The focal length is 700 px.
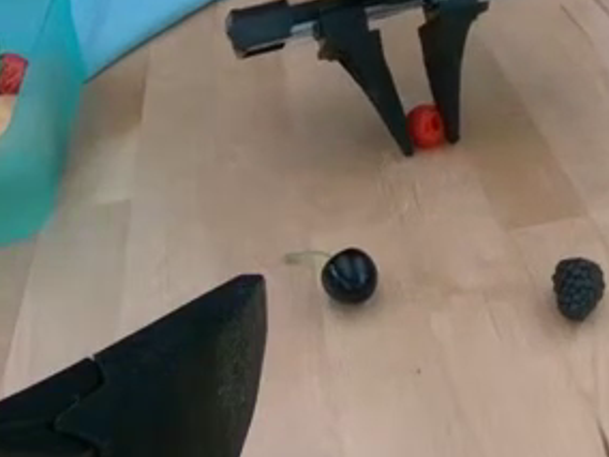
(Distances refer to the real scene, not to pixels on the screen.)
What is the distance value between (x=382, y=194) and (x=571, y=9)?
0.23 metres

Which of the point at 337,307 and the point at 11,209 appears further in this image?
the point at 11,209

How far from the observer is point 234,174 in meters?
0.39

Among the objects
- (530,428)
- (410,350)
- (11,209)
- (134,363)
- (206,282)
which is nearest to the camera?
(134,363)

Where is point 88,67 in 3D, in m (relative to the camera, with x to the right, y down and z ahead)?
(-0.145, -0.111, 0.490)

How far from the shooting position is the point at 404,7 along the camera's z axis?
0.35 metres

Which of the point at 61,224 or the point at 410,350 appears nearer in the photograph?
the point at 410,350

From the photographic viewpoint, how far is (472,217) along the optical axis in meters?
0.34

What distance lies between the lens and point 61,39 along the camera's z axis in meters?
0.43

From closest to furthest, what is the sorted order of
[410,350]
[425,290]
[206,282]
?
1. [410,350]
2. [425,290]
3. [206,282]

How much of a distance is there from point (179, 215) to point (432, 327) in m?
0.15

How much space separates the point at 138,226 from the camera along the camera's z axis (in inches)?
14.76

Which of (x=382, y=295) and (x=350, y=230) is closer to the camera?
(x=382, y=295)

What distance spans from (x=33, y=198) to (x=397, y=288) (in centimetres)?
19.1

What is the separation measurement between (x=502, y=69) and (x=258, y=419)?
274mm

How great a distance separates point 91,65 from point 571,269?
1.163 feet

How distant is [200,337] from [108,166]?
1.141 ft

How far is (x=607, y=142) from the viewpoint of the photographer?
0.37m

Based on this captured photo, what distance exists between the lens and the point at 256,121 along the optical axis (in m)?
0.43

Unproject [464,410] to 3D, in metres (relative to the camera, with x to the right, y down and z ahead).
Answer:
(0.064, 0.072, 0.273)

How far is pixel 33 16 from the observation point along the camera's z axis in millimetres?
474

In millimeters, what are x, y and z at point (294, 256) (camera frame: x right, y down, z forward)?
(-4, 13, 344)

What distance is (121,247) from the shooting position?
36.5cm
